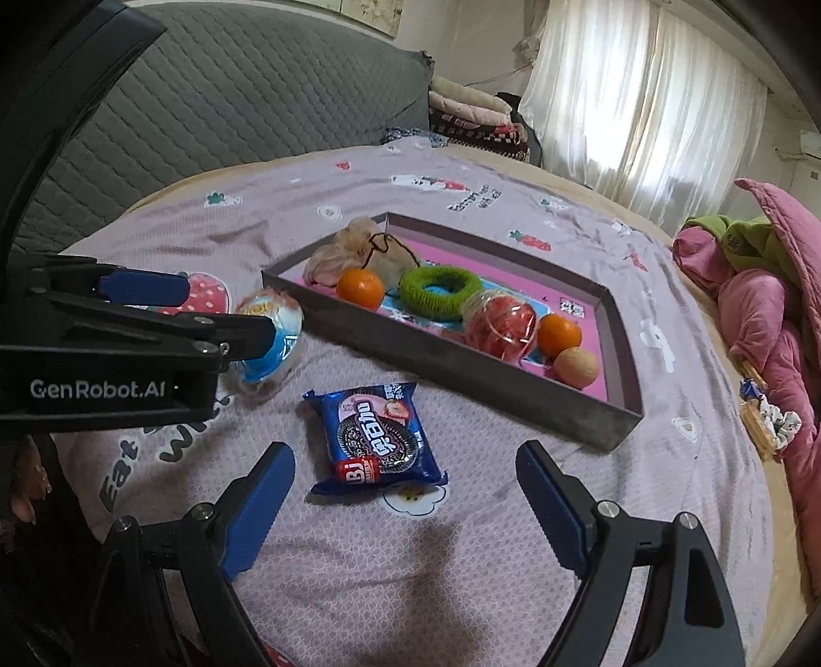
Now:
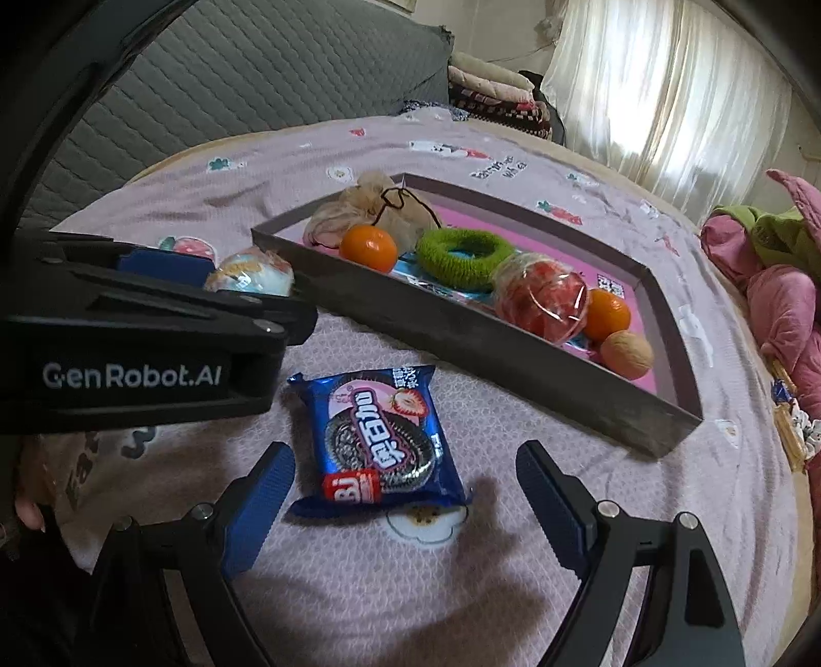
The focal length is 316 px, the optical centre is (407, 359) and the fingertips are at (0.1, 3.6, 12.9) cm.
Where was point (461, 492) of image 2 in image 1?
[438, 475]
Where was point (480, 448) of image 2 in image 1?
[453, 443]
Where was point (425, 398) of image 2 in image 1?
[409, 406]
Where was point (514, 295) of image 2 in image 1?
[476, 325]
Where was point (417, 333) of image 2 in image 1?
[401, 357]
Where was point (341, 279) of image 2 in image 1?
[338, 314]
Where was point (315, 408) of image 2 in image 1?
[328, 415]
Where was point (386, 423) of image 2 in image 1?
[381, 425]
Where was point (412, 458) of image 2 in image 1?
[401, 449]
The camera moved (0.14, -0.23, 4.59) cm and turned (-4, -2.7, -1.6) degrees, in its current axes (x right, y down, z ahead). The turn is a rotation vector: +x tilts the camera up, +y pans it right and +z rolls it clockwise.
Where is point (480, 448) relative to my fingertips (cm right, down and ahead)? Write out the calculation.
In image 1: (453, 443)
Lens distortion: small
Corrected for the turn = (453, 443) rotated by (4, 2.7, 1.6) degrees = (465, 422)
Parallax in y = 422 - 448 = -26 px
Pixels from centre = 422 - 359 = 63 px
Depth = (focal length * move down - pixels from centre * move ahead) / parallax = (316 * (-0.23) - 63 * 4.59) / (-26) = (-72.68 - 289.17) / (-26) = -361.85 / (-26) = 13.9 cm
Right of the camera ~ 3.4 cm
Down from the camera ~ 4.1 cm
Offset = (right, down, depth) - fingertips = (3.4, 4.1, 13.9) - (0.1, 3.6, 12.9) = (3.3, 0.5, 1.0) cm
Between the fingers? maybe
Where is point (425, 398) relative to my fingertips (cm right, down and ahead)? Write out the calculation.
In image 1: (409, 406)
Lens distortion: small
Corrected for the turn = (409, 406) rotated by (4, 2.7, 1.6) degrees = (423, 384)
Parallax in y = 384 - 398 = -14 px
Pixels from centre = 384 - 359 = 25 px
Depth = (focal length * move down - pixels from centre * move ahead) / parallax = (316 * (-0.23) - 25 * 4.59) / (-14) = (-72.68 - 114.75) / (-14) = -187.43 / (-14) = 13.4 cm
Right of the camera = (x - centre x) * depth / focal length = (425 - 407) * 13.4 / 316 = 0.8 cm
Down from the camera = (y - centre y) * depth / focal length = (398 - 359) * 13.4 / 316 = 1.7 cm
Offset = (right, down, depth) - fingertips = (0.8, 1.7, 13.4) - (0.1, 3.6, 12.9) = (0.7, -1.9, 0.5) cm
Between the fingers? maybe
